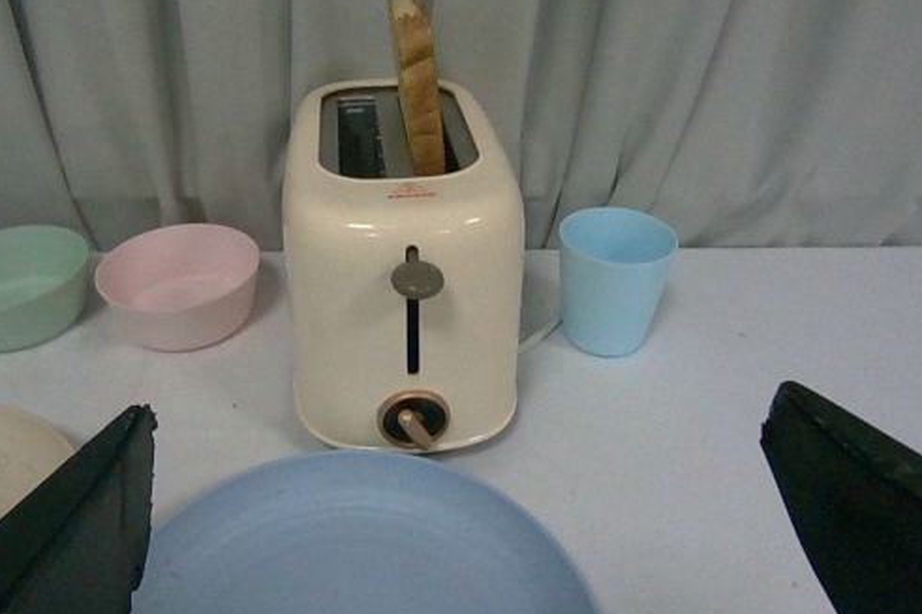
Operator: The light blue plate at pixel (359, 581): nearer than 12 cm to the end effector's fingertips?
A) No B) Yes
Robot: A
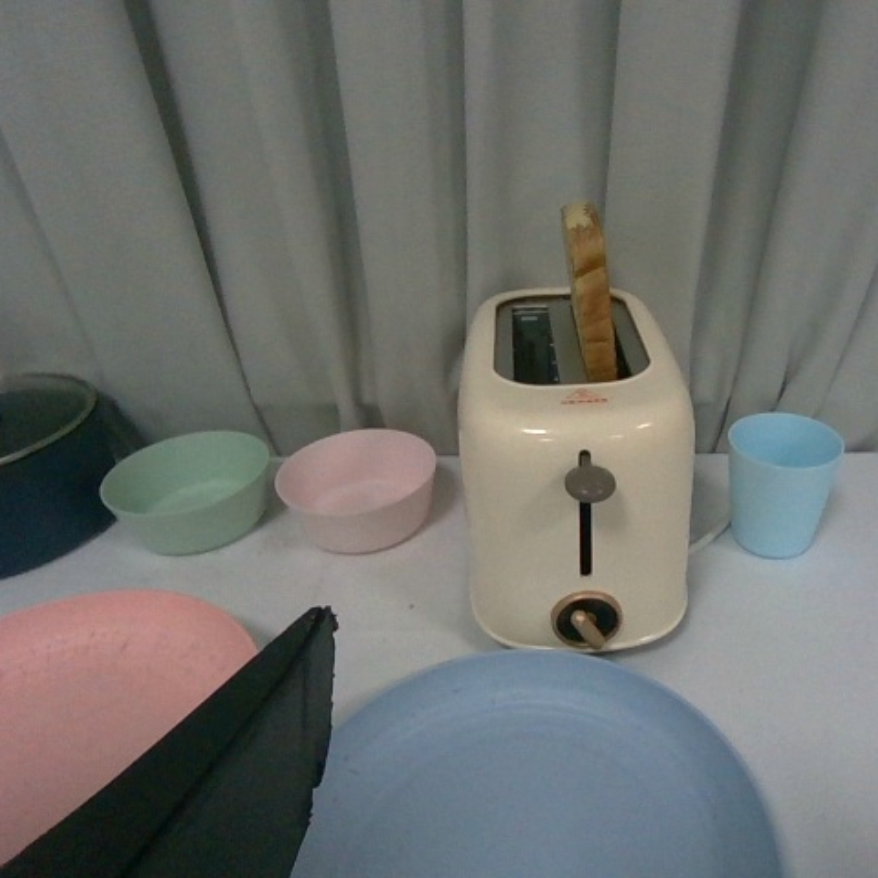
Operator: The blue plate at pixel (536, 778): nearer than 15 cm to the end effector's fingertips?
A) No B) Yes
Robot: A
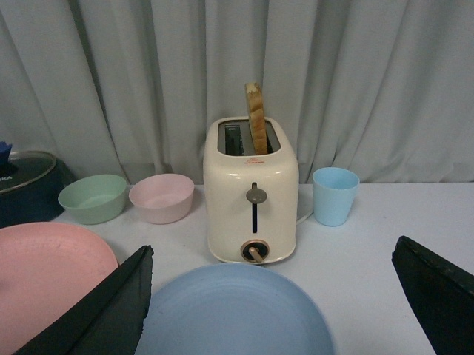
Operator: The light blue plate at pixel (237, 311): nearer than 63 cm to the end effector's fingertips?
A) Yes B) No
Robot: A
